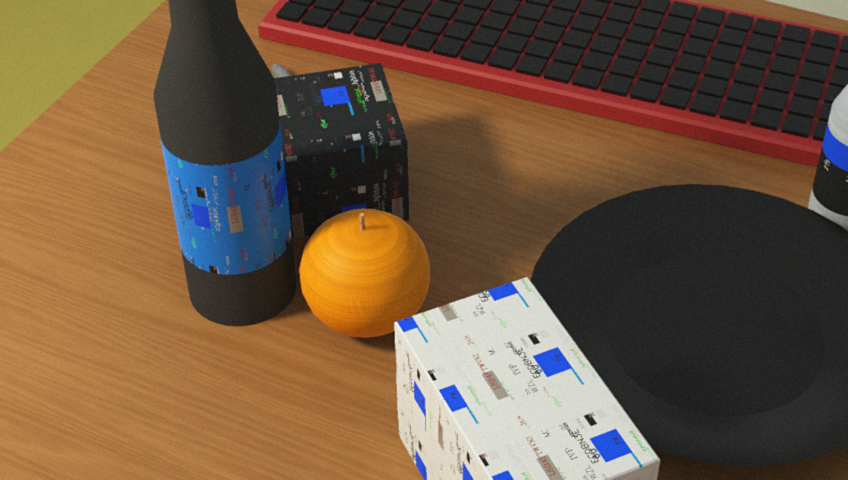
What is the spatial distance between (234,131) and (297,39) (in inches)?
11.12

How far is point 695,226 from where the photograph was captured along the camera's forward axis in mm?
800

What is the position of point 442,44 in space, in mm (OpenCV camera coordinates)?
(12, -128, 920)

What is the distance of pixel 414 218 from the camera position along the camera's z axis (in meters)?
0.824

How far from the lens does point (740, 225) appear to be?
2.618ft

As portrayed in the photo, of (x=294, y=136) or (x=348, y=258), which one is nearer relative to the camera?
(x=348, y=258)

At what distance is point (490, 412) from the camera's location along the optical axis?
1.997ft

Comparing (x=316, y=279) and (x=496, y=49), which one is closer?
(x=316, y=279)

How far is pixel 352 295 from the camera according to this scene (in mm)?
714

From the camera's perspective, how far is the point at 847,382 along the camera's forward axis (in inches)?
28.18

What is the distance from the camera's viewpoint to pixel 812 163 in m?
0.850

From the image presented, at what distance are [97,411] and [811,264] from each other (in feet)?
1.293

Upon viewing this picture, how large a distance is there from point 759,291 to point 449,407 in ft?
0.790

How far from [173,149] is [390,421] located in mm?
175

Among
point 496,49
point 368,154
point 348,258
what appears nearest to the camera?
point 348,258

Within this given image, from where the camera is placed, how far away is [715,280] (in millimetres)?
778

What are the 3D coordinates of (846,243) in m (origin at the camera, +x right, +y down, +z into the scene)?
(0.234, 0.002, 0.777)

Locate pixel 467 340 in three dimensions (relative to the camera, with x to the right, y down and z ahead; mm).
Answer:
(20, 46, 639)

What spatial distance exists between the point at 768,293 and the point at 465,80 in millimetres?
252

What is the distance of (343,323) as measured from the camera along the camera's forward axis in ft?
2.379

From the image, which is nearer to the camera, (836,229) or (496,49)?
(836,229)

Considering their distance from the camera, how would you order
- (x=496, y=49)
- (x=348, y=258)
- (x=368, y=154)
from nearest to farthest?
(x=348, y=258) → (x=368, y=154) → (x=496, y=49)

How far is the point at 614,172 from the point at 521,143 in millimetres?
62
